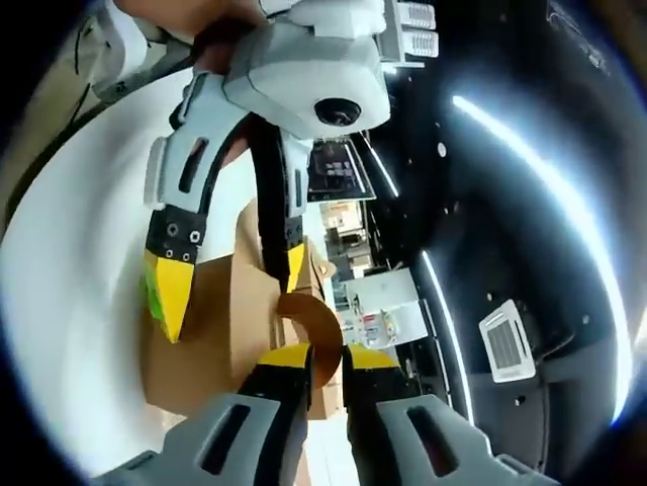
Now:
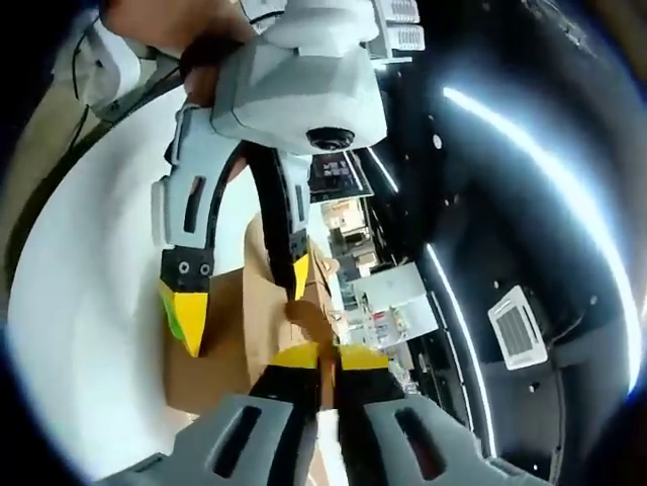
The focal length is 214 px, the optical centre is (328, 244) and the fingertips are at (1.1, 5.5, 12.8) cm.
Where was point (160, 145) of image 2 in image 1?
[161, 121]
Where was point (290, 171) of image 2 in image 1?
[291, 154]
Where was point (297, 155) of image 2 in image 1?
[299, 139]
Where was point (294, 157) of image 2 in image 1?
[296, 141]
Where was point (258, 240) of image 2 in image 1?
[251, 226]
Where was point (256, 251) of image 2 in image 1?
[248, 238]
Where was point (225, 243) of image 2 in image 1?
[217, 227]
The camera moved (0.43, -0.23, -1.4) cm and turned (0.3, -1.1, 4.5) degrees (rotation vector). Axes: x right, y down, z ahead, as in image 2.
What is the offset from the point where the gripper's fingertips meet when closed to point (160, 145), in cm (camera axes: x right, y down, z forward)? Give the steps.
Same point in image 1: (161, 121)
Lens distortion: too large to triangulate
Depth by eye ≈ 14.9 cm
Right of the camera ≈ -17.2 cm
Down from the camera ≈ -10.2 cm
From the fingertips = (right, down, depth) - fingertips = (-17.2, -10.2, 14.9) - (1.1, 5.5, 12.8) = (-18.3, -15.7, 2.1) cm
Between the fingers? no
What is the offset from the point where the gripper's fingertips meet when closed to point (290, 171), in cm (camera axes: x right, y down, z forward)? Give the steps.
Same point in image 1: (291, 154)
Lens distortion: too large to triangulate
Depth by eye ≈ 13.9 cm
Right of the camera ≈ -2.6 cm
Down from the camera ≈ -5.0 cm
From the fingertips = (right, down, depth) - fingertips = (-2.6, -5.0, 13.9) - (1.1, 5.5, 12.8) = (-3.7, -10.5, 1.1) cm
Between the fingers? no
